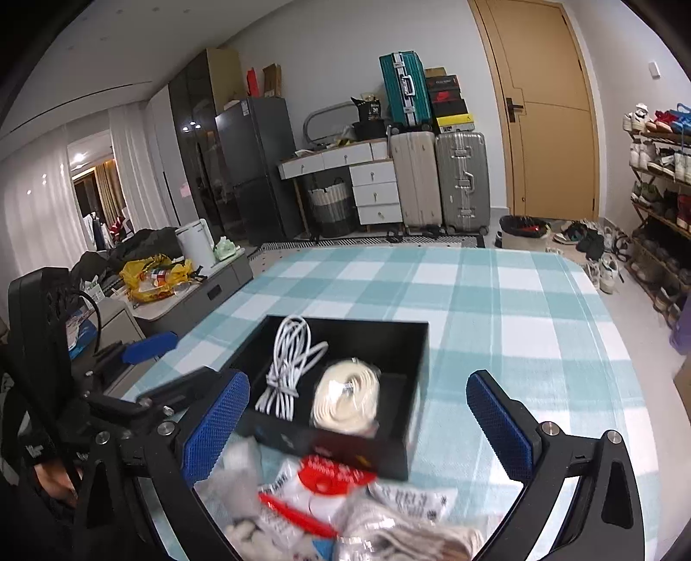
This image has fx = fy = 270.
Need the camera-distance difference: the spot at pixel (528,130) minus the spot at pixel (264,442). Give it in meters. Format: JSON
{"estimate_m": 1.3}
Need the camera-distance difference: the spot at pixel (382,117) minus the spot at pixel (199,392). Give it in meters. Format: JSON
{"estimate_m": 1.5}
Need the camera-distance difference: the spot at pixel (253,174) minus the spot at pixel (492,402). Give it in meters. Format: JSON
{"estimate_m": 2.0}
